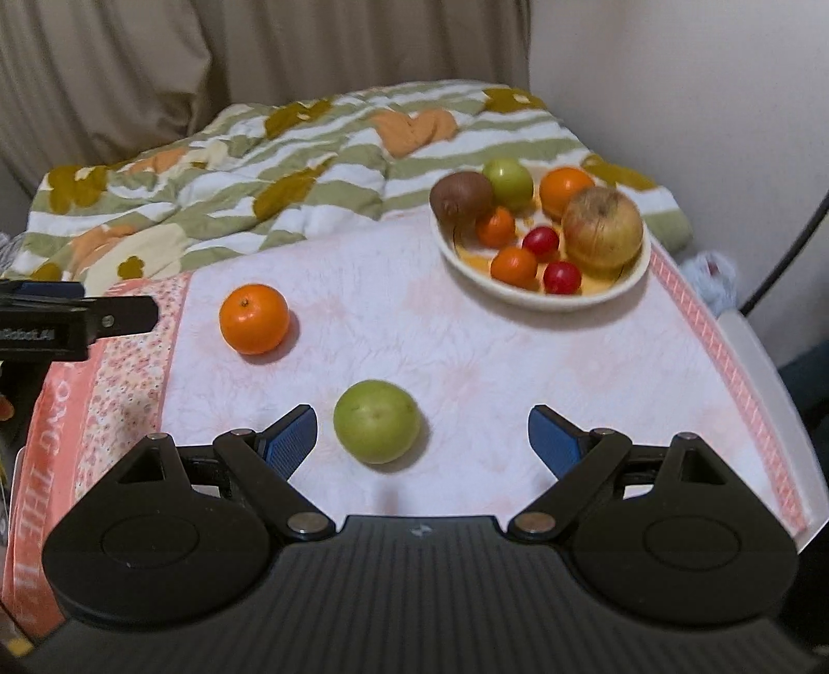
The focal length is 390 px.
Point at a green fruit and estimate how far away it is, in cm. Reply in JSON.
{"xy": [377, 421], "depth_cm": 21.0}
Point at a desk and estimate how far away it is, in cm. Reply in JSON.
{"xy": [467, 363], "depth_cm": 27.6}
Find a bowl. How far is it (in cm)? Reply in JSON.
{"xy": [539, 298], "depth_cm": 26.4}
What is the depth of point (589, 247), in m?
0.28
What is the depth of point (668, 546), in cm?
4.3
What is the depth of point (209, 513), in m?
0.05
